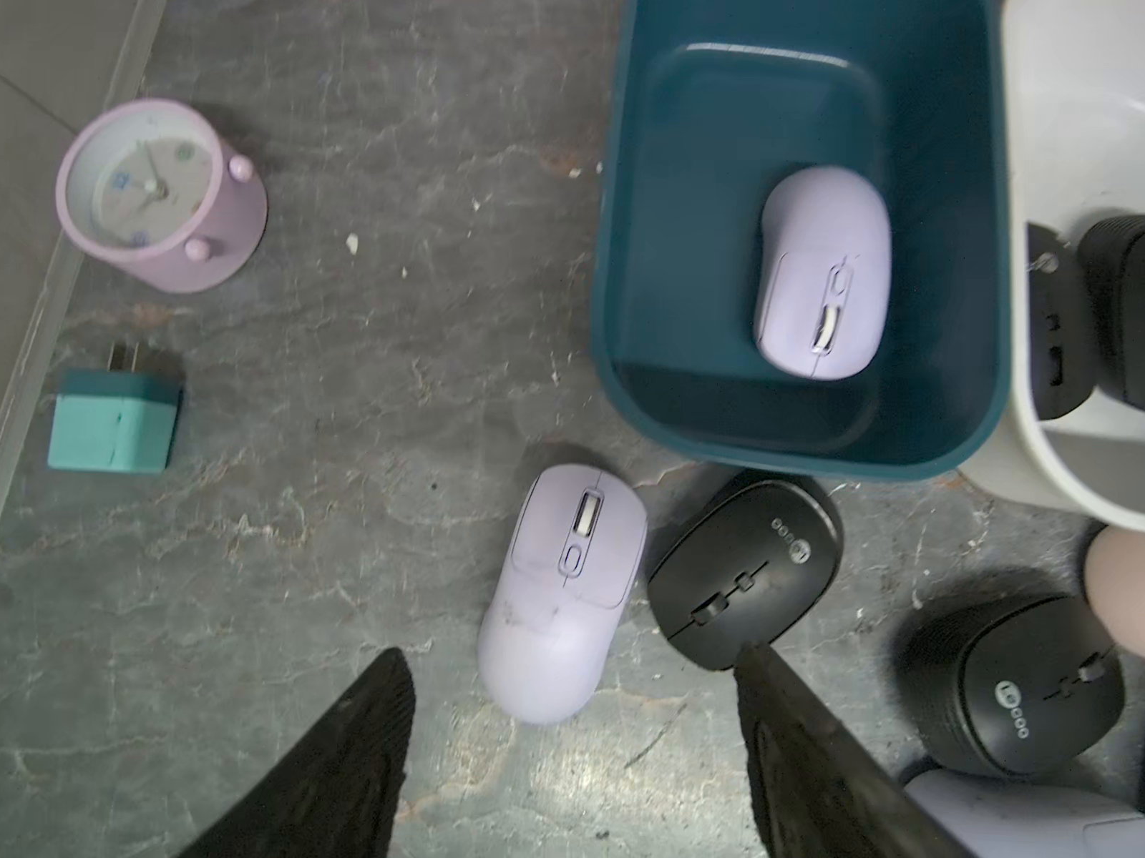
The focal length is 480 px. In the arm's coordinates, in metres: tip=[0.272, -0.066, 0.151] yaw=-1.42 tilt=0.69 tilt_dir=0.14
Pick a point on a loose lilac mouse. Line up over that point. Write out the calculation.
Loose lilac mouse: at (562, 593)
Spot straight below the gripper: (575, 599)
Gap right in the picture ≈ -0.005 m
Gap up in the picture ≈ 0.003 m
Picture right, in the arm's axes = (cos(yaw), sin(yaw)) = (cos(-1.42), sin(-1.42)) = (0.150, -0.989)
Picture up, in the arm's axes = (-sin(yaw), cos(yaw)) = (0.989, 0.150)
Move = gap right · picture right + gap up · picture up = -0.005 · (0.150, -0.989) + 0.003 · (0.989, 0.150) = (0.002, 0.005) m
Target = tip + move = (0.272, -0.066) + (0.002, 0.005) = (0.274, -0.061) m
Distance to move = √(0.002² + 0.005²) = 0.005 m
Lined up before moving (within 0.02 m)? 0.005 < 0.02, so yes
